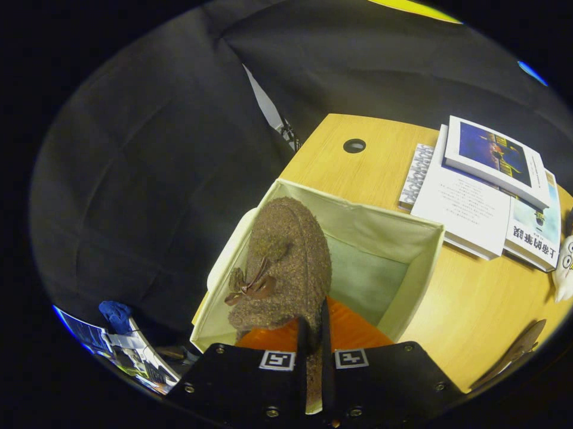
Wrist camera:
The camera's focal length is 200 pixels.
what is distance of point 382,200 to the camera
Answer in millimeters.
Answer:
About 335mm.
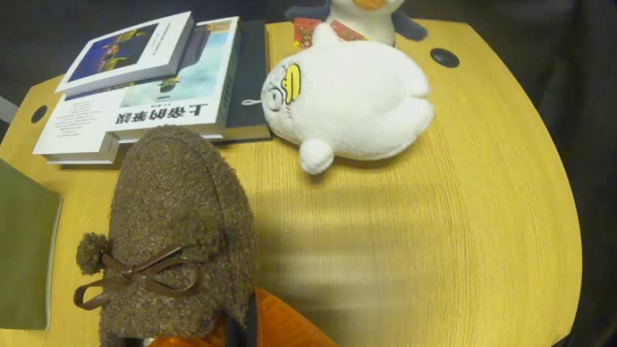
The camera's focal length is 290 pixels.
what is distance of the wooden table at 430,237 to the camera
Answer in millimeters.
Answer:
About 311mm.
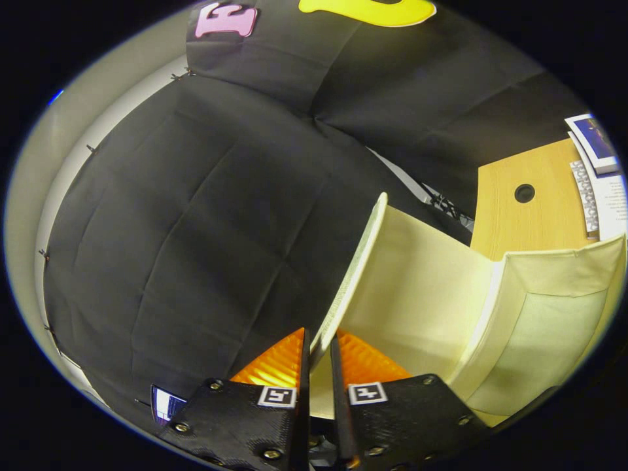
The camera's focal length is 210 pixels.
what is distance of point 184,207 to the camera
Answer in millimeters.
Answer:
About 597mm.
